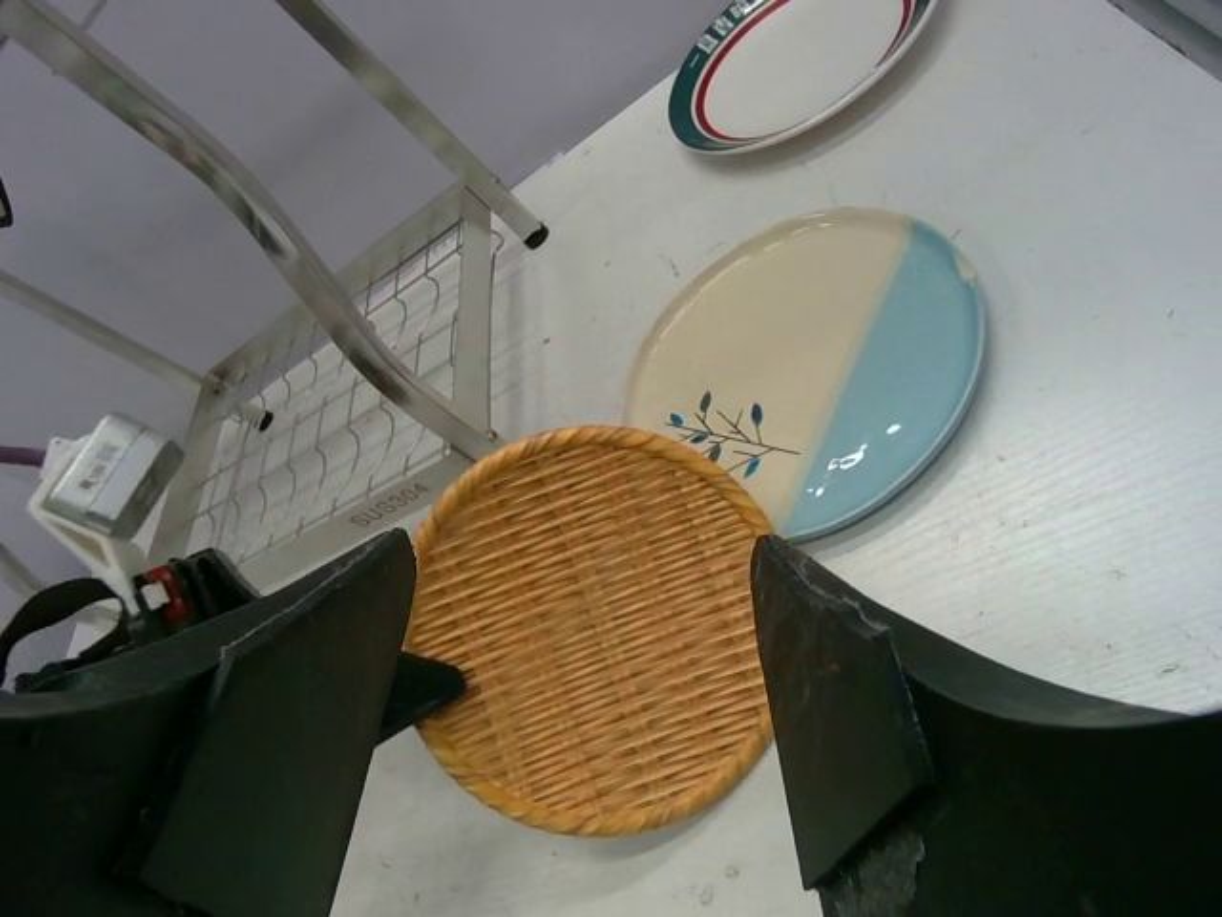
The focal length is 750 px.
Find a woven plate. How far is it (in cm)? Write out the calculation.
Pixel: (583, 583)
Opposite edges: (589, 426), (589, 833)
Size in pixels = 833 - 426 = 407 px
Real size: about 17.6 cm
Distance from the camera = focal length * real size / size in pixels = 750 * 17.6 / 407 = 32.4 cm
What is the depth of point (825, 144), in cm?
47.7
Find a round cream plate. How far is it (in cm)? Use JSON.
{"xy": [774, 67], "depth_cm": 53.3}
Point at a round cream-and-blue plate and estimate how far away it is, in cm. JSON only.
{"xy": [816, 362], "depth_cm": 39.2}
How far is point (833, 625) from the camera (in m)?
0.10
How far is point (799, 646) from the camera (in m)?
0.12
